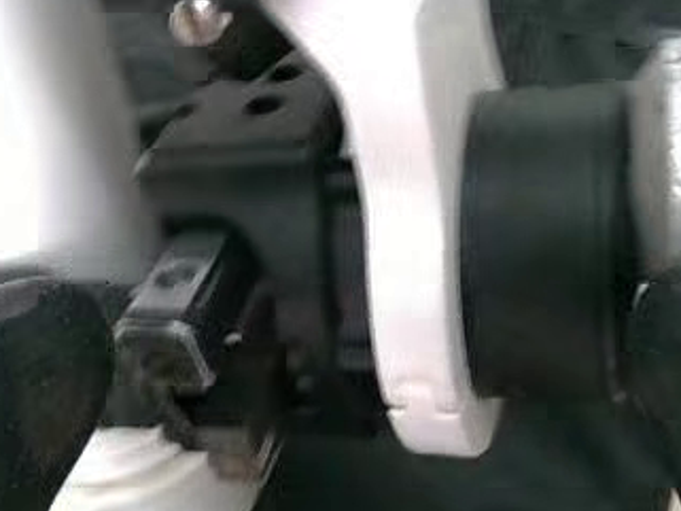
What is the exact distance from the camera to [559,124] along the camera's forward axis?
117 millimetres

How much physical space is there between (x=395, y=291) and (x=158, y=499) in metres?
0.087

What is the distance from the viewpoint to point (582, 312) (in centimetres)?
11.5

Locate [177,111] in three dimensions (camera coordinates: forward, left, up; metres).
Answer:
(0.144, 0.027, 0.024)

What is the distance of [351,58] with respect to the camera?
10.6 centimetres

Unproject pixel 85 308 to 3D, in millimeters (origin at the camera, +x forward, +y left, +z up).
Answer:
(96, 29, -6)

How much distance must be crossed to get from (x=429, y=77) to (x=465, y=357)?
40 millimetres

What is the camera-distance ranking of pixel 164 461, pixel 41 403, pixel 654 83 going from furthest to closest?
pixel 164 461, pixel 654 83, pixel 41 403

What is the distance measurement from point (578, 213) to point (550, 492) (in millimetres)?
111

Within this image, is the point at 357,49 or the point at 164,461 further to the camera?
the point at 164,461

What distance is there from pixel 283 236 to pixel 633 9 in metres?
0.285

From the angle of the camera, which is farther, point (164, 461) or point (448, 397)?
point (164, 461)

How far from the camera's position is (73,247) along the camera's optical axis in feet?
0.439

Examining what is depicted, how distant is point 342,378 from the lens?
13.6 cm

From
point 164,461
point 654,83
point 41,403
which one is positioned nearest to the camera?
point 41,403

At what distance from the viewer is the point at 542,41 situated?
348 millimetres

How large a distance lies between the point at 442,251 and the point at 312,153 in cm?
2.3

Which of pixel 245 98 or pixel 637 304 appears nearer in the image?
pixel 637 304

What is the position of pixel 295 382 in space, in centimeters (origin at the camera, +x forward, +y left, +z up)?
(14.1, 0.7, -2.0)

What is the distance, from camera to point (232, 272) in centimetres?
12.8

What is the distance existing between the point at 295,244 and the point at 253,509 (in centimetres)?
10.2

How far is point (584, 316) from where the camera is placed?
0.377 ft

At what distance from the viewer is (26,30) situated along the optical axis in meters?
0.120
